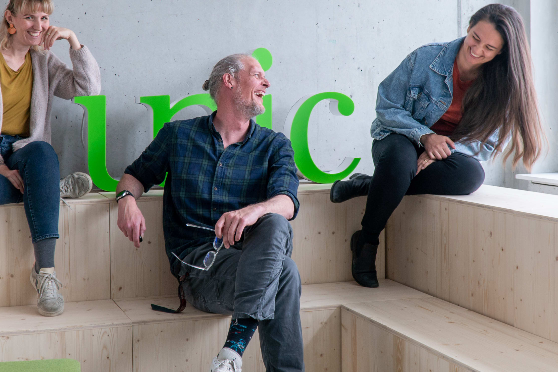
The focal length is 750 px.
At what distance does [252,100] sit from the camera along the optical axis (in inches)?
110

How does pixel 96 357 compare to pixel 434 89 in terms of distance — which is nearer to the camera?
pixel 96 357

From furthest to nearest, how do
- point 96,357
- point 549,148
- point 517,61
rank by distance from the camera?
point 549,148 → point 517,61 → point 96,357

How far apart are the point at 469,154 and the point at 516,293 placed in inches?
30.6

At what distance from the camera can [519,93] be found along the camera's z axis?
3.08 meters

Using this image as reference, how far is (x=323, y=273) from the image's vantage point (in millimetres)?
3292

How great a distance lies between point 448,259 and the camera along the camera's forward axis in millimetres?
3026

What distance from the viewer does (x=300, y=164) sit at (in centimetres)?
349

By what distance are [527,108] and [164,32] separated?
1624 mm

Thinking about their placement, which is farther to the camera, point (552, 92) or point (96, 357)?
point (552, 92)

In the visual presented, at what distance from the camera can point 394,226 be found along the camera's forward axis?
3368 mm

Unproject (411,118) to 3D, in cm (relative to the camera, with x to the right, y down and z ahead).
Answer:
(55, -28, 319)

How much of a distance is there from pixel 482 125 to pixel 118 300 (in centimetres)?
165

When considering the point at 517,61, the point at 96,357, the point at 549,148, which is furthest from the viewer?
the point at 549,148

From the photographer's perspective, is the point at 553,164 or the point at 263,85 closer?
the point at 263,85

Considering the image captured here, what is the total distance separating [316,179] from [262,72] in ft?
2.72

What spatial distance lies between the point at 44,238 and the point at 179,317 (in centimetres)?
58

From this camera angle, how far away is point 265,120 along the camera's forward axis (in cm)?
352

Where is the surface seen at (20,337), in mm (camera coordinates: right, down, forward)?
(-879, 516, 2508)

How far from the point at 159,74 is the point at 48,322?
136cm

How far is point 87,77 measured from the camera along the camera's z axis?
3148 millimetres

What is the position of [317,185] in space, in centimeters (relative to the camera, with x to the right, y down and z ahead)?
(17, 0, 344)

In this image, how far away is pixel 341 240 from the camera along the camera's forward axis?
10.9ft
